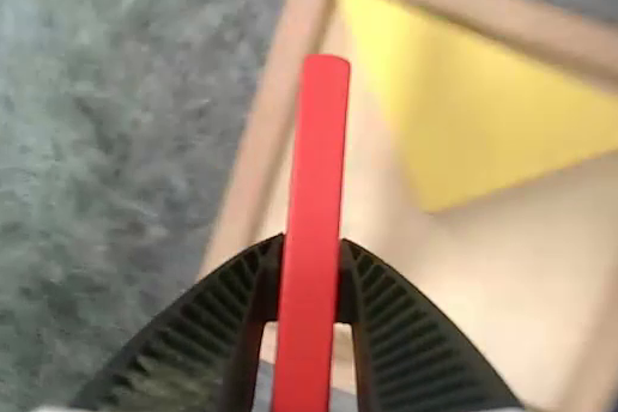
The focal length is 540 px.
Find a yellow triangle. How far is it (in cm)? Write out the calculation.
Location: (477, 115)
Edges: (442, 208), (509, 48)
Apparent size = √((509 − 442)² + (208 − 48)²) = 173 px
Real size ≈ 4.7 cm
Distance from the camera = focal length × real size ÷ apparent size = 540 × 4.7 ÷ 173 = 14.7 cm
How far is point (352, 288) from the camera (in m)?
0.111
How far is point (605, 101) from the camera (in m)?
0.145
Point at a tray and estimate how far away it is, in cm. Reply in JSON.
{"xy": [264, 115], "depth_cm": 16.0}
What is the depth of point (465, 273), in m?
0.164
